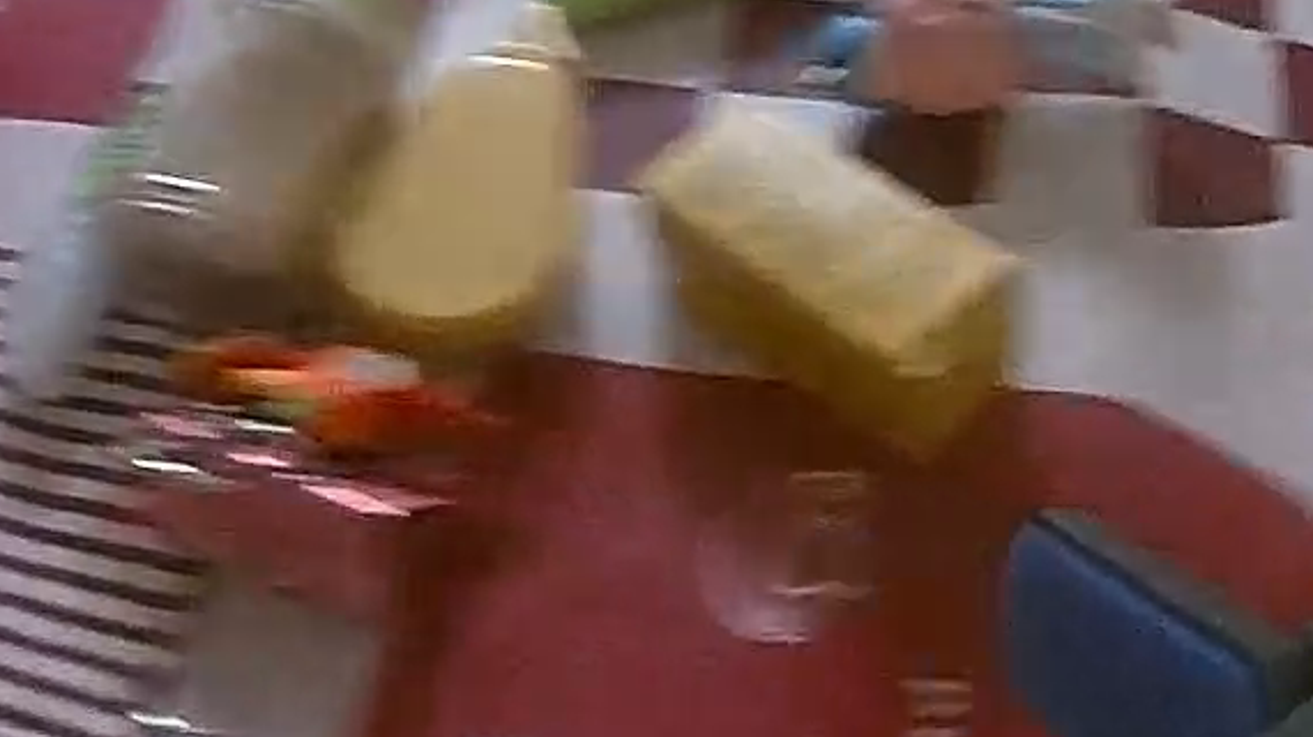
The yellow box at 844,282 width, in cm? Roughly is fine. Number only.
4
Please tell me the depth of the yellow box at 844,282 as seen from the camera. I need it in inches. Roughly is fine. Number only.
11
